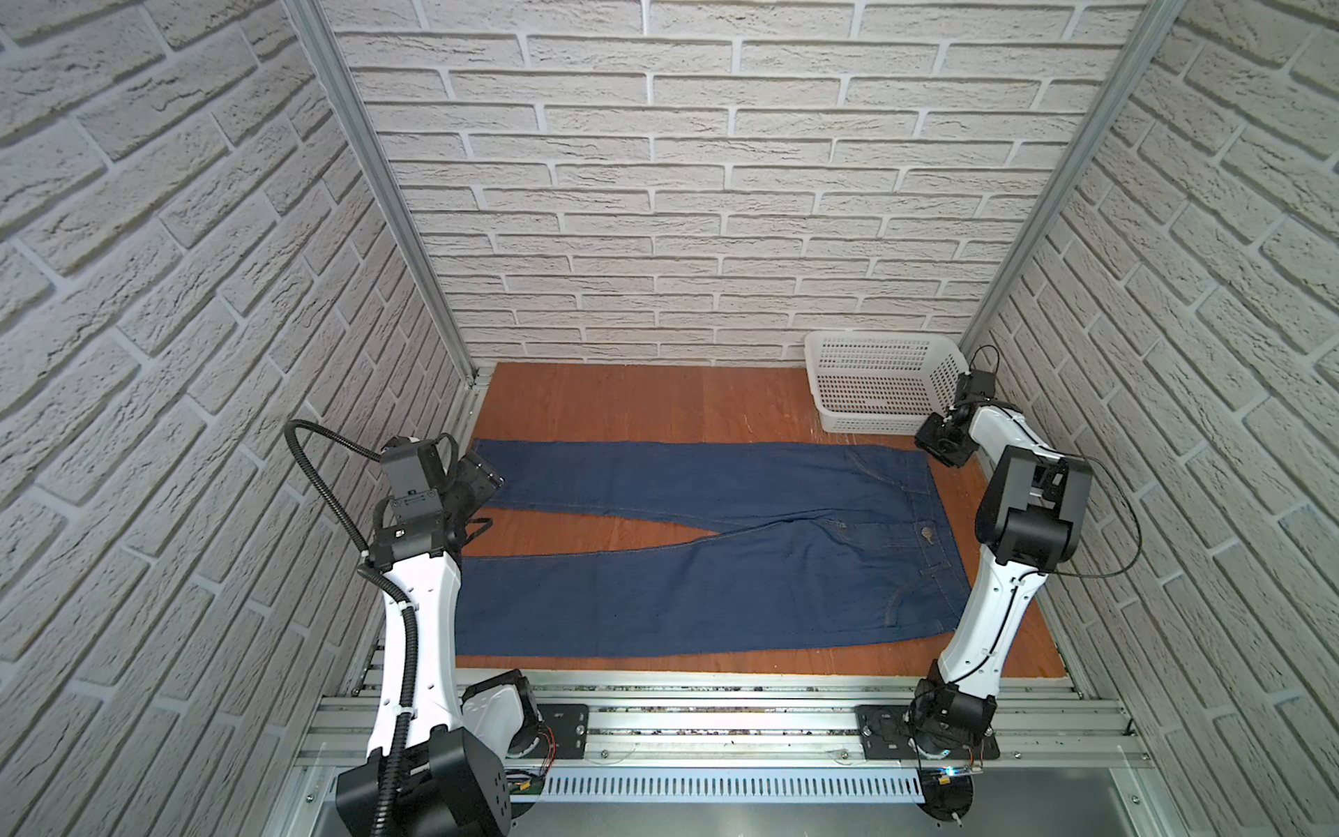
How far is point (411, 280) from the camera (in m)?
1.025
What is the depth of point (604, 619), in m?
0.862
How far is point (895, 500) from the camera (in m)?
1.006
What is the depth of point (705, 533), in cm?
96.9
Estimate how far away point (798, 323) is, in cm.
118.1
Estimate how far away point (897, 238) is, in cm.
102.7
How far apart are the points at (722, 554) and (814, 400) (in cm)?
37.7
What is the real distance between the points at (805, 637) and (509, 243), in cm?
92.9
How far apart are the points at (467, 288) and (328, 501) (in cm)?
67.0
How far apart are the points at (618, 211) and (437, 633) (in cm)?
79.3
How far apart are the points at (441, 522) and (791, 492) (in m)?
0.689
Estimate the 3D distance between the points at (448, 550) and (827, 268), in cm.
90.4
